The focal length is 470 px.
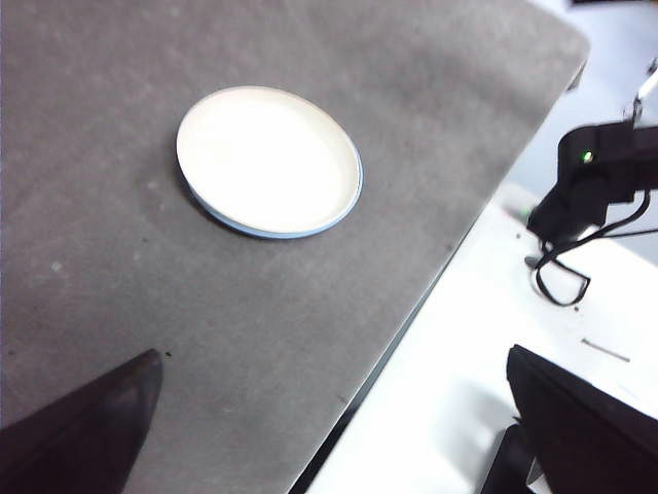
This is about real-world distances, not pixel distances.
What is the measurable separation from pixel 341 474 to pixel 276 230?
23.7 cm

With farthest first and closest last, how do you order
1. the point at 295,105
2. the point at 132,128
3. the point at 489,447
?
the point at 295,105
the point at 132,128
the point at 489,447

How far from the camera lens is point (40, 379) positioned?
0.381 meters

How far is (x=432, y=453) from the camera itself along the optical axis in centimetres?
41.3

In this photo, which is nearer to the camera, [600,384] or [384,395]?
[384,395]

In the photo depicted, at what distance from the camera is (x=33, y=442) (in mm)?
79

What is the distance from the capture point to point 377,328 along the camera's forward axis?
46.8 centimetres

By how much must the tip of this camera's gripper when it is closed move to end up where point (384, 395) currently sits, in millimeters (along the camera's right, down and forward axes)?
(43, 108, 311)

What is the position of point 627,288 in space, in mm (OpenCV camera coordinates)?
(347, 49, 559)

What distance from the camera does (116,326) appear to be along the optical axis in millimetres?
415

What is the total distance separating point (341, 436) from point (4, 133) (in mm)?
470

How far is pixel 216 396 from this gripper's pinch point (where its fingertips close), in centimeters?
31.3

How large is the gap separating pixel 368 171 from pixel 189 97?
0.796 ft

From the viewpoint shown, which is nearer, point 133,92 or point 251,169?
point 251,169

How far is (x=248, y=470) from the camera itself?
37.7 centimetres

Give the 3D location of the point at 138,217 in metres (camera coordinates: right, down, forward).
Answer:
(-0.202, -0.030, 0.478)

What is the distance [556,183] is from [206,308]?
0.394m

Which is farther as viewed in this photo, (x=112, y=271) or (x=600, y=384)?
(x=600, y=384)

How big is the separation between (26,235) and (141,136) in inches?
6.46

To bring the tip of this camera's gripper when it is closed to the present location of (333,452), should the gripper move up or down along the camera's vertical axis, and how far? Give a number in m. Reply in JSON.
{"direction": "down", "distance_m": 0.145}

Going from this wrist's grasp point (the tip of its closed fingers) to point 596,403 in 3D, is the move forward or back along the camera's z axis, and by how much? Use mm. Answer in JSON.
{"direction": "back", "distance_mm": 35}

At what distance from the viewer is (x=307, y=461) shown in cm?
38.9

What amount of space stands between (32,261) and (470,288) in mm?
437

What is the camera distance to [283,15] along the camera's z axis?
715 millimetres

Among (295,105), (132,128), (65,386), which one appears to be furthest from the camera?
(295,105)

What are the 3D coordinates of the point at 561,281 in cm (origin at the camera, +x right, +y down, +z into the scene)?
(26.1, 3.9, 54.5)

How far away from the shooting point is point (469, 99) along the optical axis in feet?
2.295
